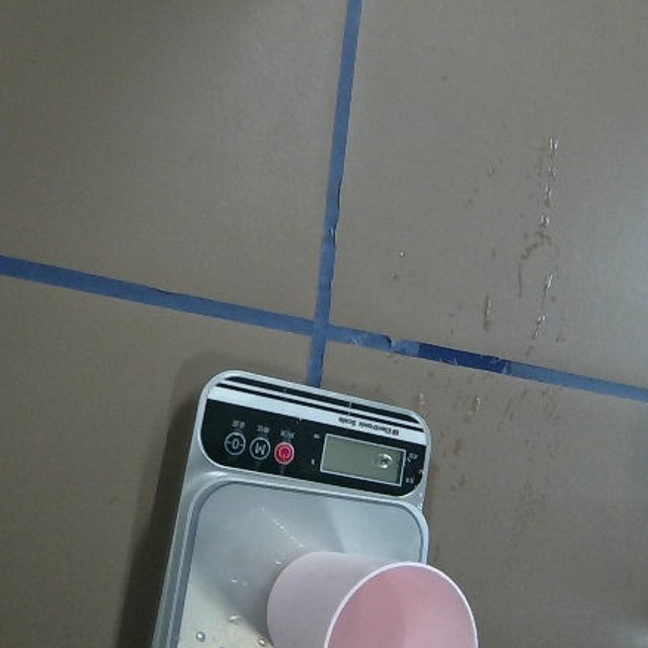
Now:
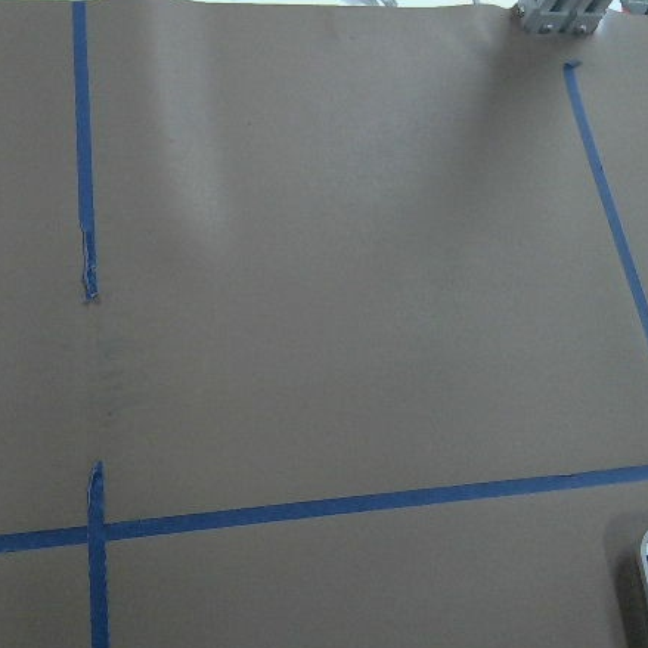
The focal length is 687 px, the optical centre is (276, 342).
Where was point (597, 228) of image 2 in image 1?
[328, 35]
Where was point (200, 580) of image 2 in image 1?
out of view
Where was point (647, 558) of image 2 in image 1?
[206, 401]
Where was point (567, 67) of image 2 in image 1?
out of view
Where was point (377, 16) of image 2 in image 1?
out of view
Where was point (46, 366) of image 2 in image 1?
out of view
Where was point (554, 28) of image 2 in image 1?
out of view
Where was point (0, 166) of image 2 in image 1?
out of view
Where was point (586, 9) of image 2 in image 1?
out of view
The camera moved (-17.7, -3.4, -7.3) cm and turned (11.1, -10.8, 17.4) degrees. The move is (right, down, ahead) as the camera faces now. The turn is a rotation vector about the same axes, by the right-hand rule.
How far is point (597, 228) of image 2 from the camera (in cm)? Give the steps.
Same point in image 1: (328, 35)
Lens distortion: small
Without the rotation = (328, 35) rotated by (-11.1, 10.8, -17.4) degrees = (380, 157)
Shift in x = 380 − 597 = -217 px
Pixels from centre = 380 − 276 = 104 px
Depth = (focal length × move right − pixels from centre × move ahead) / shift = (687 × (-17.7) − 104 × (-7.3)) / (-217) = (-12159.9 − (-759.2)) / (-217) = -11400.7 / (-217) = 52.5 cm
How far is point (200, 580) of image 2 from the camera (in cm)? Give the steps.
Same point in image 1: out of view, so can't triangulate
Estimated depth ≈ 39.9 cm
